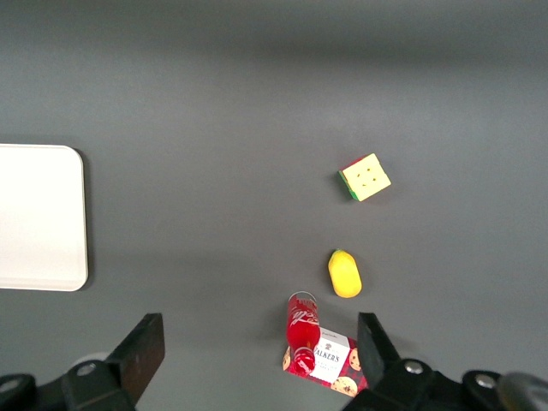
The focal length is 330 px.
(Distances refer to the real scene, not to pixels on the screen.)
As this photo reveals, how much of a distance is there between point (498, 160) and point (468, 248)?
0.528 feet

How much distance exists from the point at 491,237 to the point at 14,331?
2.963 ft

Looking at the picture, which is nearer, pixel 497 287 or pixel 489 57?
pixel 489 57

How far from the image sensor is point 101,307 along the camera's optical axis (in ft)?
2.02

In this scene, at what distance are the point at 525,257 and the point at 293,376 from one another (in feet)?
1.55

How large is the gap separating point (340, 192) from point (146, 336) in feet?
1.59

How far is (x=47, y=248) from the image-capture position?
604mm

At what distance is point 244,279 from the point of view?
601 mm

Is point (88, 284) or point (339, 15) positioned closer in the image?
point (339, 15)

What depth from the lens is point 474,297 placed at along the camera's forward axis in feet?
1.94

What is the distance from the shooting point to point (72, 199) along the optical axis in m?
0.59

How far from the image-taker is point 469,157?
1.852 feet

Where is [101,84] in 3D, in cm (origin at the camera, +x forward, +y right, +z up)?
(56.9, -30.7, 21.2)

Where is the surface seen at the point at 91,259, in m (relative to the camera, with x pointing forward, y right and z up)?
(0.606, -0.345, -0.100)

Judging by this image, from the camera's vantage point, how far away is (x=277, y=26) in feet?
1.80

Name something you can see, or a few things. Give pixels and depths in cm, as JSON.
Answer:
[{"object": "bottle", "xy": [302, 333], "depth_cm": 46.9}]

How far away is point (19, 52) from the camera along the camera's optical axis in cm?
56.8
